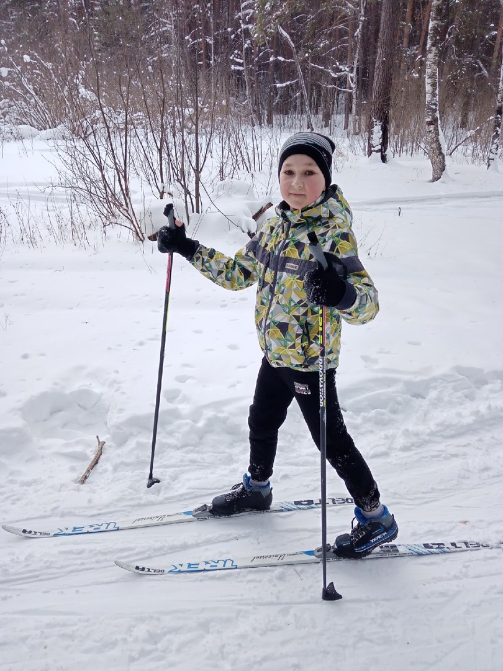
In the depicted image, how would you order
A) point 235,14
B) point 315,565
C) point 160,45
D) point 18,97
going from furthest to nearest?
1. point 235,14
2. point 18,97
3. point 160,45
4. point 315,565

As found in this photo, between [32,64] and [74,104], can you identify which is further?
[32,64]

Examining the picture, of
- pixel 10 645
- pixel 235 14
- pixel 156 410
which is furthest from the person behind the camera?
pixel 235 14

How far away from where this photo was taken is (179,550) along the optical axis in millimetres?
1970

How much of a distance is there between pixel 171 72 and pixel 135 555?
5121 mm

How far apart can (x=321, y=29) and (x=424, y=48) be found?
4057mm

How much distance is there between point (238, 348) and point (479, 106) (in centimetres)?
1394

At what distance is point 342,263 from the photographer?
5.08 ft

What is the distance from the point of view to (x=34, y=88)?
12.3m

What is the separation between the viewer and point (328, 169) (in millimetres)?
1628

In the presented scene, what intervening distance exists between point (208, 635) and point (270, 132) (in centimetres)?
1227

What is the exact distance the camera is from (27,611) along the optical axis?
65.9 inches

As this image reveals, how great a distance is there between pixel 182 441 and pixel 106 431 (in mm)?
496

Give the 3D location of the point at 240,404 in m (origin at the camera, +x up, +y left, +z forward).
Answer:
(-0.44, 0.07, 2.88)

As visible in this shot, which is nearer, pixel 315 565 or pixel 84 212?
pixel 315 565

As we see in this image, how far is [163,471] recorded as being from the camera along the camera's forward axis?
95.2 inches

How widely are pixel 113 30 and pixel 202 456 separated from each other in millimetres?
4833

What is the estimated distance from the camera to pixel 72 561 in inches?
74.5

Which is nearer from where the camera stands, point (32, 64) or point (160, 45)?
point (160, 45)

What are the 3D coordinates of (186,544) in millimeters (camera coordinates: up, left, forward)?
(-936, 291, 1994)

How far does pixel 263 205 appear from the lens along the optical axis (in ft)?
20.3

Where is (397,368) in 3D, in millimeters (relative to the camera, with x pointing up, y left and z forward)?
(-240, -1054, 3209)

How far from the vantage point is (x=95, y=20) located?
273 inches
